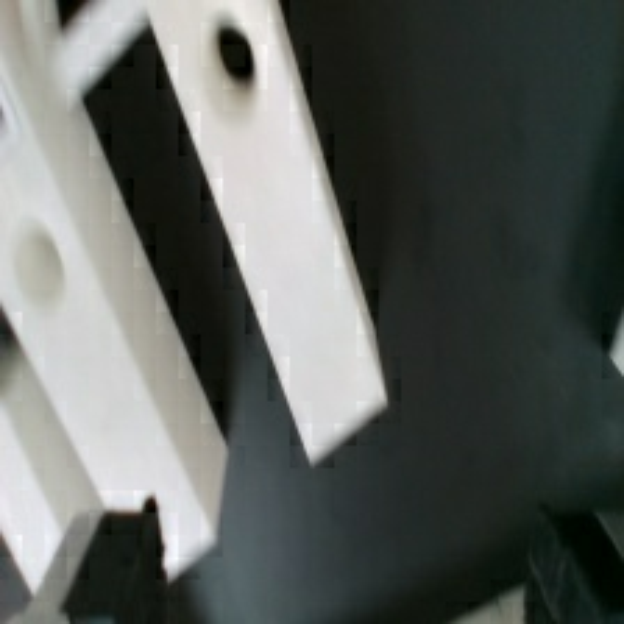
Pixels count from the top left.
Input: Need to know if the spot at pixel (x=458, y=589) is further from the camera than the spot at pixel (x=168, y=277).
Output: yes
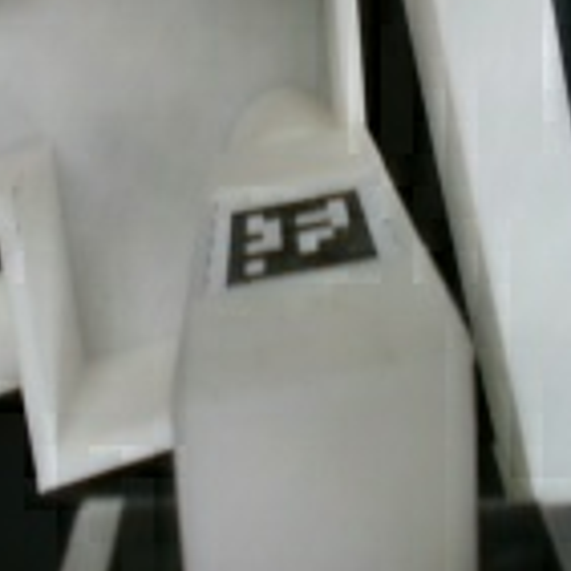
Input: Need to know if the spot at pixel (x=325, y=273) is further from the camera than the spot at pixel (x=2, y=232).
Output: no
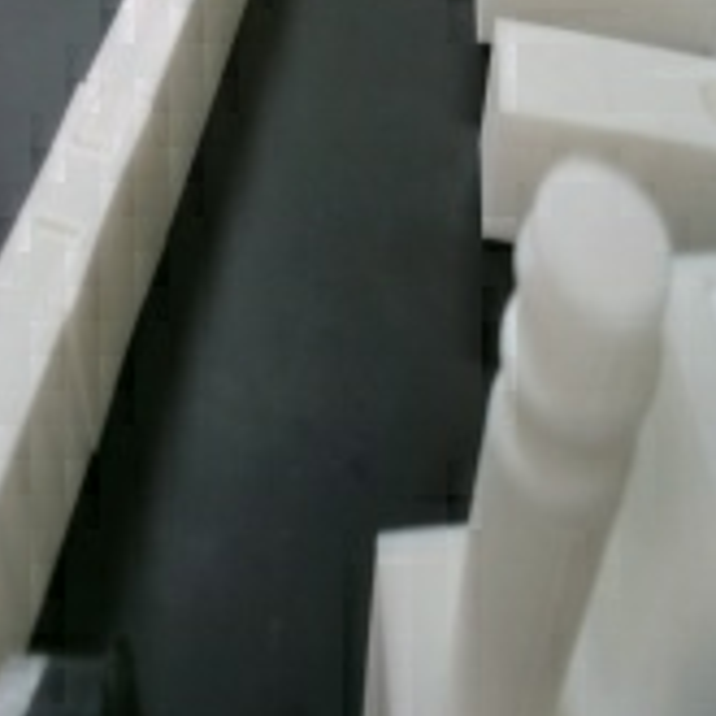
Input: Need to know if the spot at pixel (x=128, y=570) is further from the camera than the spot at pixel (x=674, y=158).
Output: no
